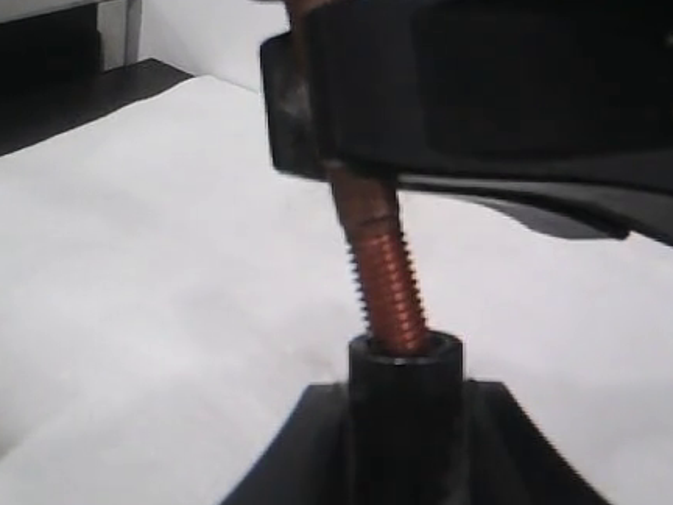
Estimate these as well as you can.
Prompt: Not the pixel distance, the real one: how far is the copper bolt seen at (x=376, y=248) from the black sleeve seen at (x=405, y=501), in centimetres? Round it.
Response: around 3 cm

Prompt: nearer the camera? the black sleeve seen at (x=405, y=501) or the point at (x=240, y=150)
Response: the black sleeve seen at (x=405, y=501)

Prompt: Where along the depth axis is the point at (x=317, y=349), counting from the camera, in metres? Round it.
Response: around 0.49 m

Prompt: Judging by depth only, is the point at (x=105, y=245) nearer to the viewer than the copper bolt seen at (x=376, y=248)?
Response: no

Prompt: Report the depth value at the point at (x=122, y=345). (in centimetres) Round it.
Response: around 46 cm

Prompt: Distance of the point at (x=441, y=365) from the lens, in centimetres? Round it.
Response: around 10 cm

